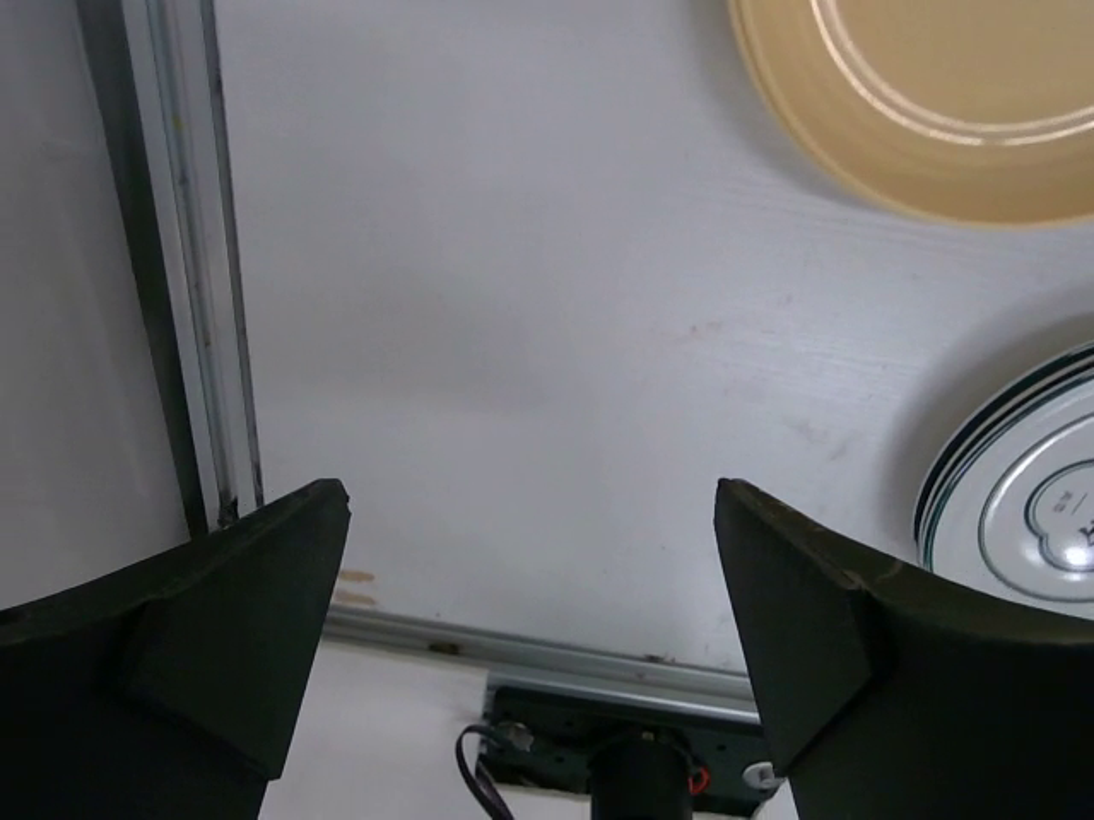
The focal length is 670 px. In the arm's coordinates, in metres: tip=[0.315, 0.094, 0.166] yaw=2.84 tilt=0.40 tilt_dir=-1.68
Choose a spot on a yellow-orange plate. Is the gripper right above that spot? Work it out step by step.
Yellow-orange plate: pixel (923, 101)
Where the gripper would land: (566, 287)
Gap right in the picture ~ 0.124 m
Gap up in the picture ~ 0.072 m
Picture right, in the arm's axes = (cos(yaw), sin(yaw)) = (cos(2.84), sin(2.84)) = (-0.955, 0.297)
Picture up, in the arm's axes = (-sin(yaw), cos(yaw)) = (-0.297, -0.955)
Move = gap right * picture right + gap up * picture up = 0.124 * (-0.955, 0.297) + 0.072 * (-0.297, -0.955) = (-0.140, -0.032) m
Goal = tip + move = (0.315, 0.094) + (-0.140, -0.032) = (0.175, 0.062) m
Distance to move = sqrt((-0.140)**2 + (-0.032)**2) = 0.144 m
Lined up (within 0.02 m)? 0.144 >= 0.02, so no
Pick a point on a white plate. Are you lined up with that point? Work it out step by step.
White plate: pixel (1024, 496)
Where the gripper would land: (566, 287)
Gap right in the picture ~ 0.210 m
Gap up in the picture ~ -0.091 m
Picture right, in the arm's axes = (cos(yaw), sin(yaw)) = (cos(2.84), sin(2.84)) = (-0.955, 0.297)
Picture up, in the arm's axes = (-sin(yaw), cos(yaw)) = (-0.297, -0.955)
Move = gap right * picture right + gap up * picture up = 0.210 * (-0.955, 0.297) + (-0.091) * (-0.297, -0.955) = (-0.174, 0.149) m
Goal = tip + move = (0.315, 0.094) + (-0.174, 0.149) = (0.141, 0.243) m
Distance to move = sqrt((-0.174)**2 + 0.149**2) = 0.229 m
Lined up (within 0.02 m)? 0.229 >= 0.02, so no
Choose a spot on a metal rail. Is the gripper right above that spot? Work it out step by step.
Metal rail: pixel (190, 257)
Where the gripper would land: (566, 287)
Gap right in the picture ~ -0.191 m
Gap up in the picture ~ -0.001 m
Picture right, in the arm's axes = (cos(yaw), sin(yaw)) = (cos(2.84), sin(2.84)) = (-0.955, 0.297)
Picture up, in the arm's axes = (-sin(yaw), cos(yaw)) = (-0.297, -0.955)
Move = gap right * picture right + gap up * picture up = -0.191 * (-0.955, 0.297) + (-0.001) * (-0.297, -0.955) = (0.183, -0.056) m
Goal = tip + move = (0.315, 0.094) + (0.183, -0.056) = (0.498, 0.038) m
Distance to move = sqrt(0.183**2 + (-0.056)**2) = 0.191 m
Lined up (within 0.02 m)? 0.191 >= 0.02, so no
